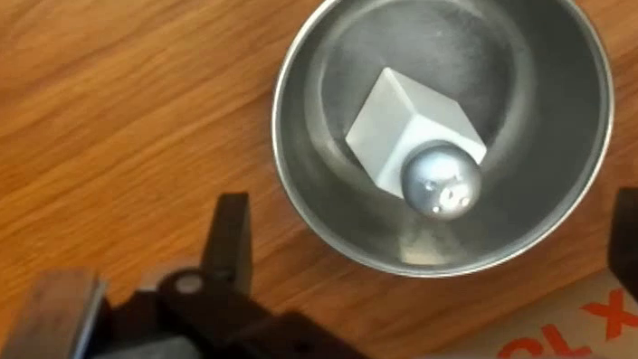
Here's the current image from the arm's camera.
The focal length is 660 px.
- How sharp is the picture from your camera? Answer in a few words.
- Slightly soft and blurry
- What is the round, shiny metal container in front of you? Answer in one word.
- Bowl
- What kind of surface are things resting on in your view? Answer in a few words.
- A wood-grain tabletop
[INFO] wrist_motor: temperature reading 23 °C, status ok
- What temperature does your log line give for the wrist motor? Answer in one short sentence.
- The wrist motor temperature is 23 °C.
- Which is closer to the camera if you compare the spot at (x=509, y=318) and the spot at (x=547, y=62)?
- the spot at (x=547, y=62)
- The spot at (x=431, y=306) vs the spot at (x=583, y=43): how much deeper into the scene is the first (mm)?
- 97 mm
